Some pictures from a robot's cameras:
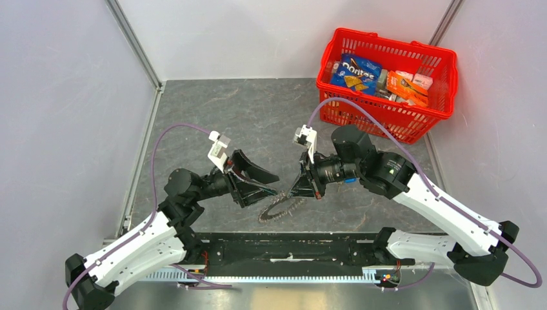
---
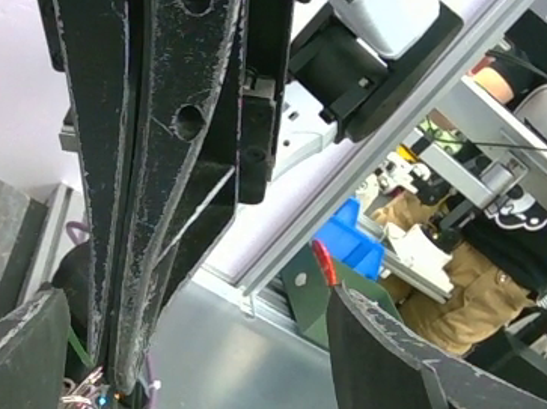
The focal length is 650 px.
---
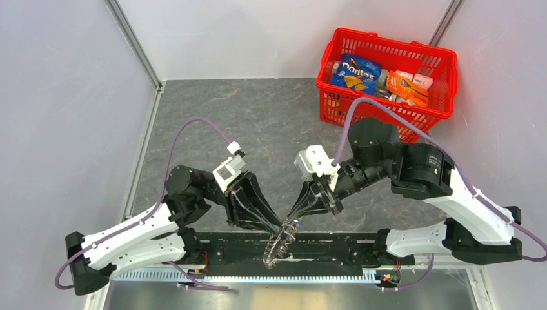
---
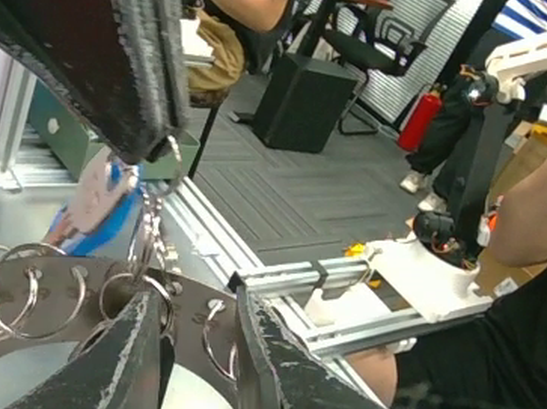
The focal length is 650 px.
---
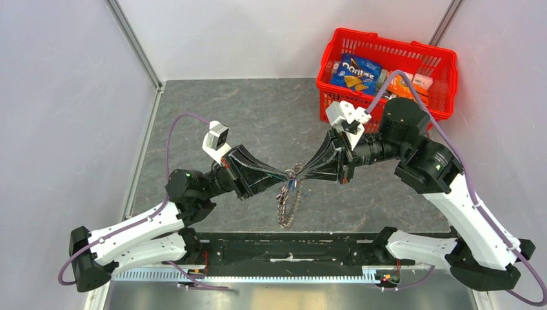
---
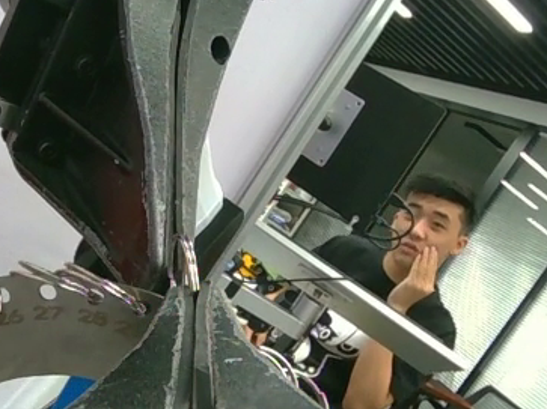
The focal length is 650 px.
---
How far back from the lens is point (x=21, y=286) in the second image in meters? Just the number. 0.628
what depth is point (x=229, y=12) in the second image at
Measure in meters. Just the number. 0.162
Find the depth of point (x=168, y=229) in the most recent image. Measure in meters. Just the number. 0.167
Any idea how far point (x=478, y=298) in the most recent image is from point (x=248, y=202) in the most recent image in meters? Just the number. 4.153
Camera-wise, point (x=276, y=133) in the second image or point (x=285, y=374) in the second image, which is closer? point (x=276, y=133) in the second image
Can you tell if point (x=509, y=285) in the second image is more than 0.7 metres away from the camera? Yes
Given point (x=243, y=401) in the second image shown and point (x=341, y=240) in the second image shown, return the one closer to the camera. point (x=243, y=401) in the second image shown
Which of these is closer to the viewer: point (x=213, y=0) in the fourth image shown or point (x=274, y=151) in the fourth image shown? point (x=213, y=0) in the fourth image shown
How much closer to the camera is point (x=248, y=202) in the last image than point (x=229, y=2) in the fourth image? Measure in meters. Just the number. 0.689
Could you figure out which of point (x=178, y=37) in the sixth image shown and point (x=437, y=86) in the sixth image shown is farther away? point (x=437, y=86) in the sixth image shown
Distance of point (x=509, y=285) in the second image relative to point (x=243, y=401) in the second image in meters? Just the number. 0.956
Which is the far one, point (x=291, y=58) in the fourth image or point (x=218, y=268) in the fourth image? point (x=291, y=58) in the fourth image
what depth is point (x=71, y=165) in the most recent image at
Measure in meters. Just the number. 0.206
